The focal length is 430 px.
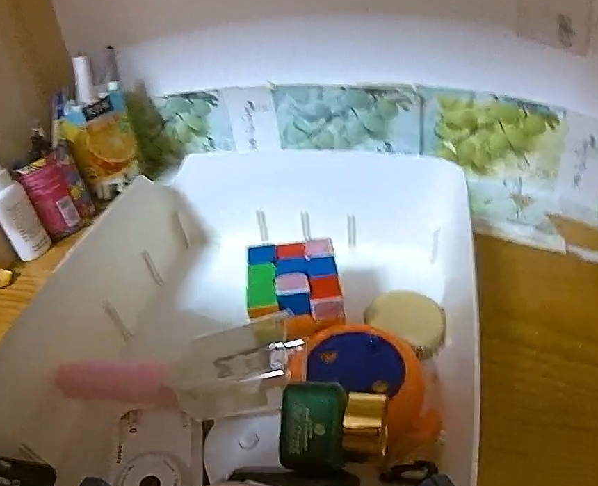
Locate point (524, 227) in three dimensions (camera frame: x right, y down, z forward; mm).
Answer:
(217, -27, 379)

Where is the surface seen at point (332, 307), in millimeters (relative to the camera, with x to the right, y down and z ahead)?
(19, 37, 245)

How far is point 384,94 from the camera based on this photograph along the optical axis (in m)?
0.42

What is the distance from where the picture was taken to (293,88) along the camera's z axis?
1.492 feet

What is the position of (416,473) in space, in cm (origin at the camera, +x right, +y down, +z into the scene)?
(6.3, 11.4, 19.0)

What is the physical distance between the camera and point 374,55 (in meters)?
0.41

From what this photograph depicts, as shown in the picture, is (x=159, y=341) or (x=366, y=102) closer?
(x=159, y=341)

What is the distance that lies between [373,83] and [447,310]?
261mm

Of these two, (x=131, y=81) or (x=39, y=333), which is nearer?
(x=39, y=333)

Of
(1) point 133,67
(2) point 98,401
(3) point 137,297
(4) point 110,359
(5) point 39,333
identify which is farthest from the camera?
(1) point 133,67

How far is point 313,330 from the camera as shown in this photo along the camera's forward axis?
25.1 cm

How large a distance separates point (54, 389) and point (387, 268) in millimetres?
262

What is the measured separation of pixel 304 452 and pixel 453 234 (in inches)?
7.16

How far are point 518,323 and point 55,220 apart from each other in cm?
48.0

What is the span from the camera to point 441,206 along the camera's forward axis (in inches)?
12.17

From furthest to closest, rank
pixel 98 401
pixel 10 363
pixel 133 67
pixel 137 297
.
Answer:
pixel 133 67
pixel 137 297
pixel 98 401
pixel 10 363

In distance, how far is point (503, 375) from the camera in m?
0.25

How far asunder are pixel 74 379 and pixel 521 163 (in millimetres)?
457

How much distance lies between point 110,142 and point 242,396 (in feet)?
1.23

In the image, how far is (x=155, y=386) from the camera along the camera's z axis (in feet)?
0.73

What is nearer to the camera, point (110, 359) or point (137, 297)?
point (110, 359)

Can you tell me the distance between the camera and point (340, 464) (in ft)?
0.53

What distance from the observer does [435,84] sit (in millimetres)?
403
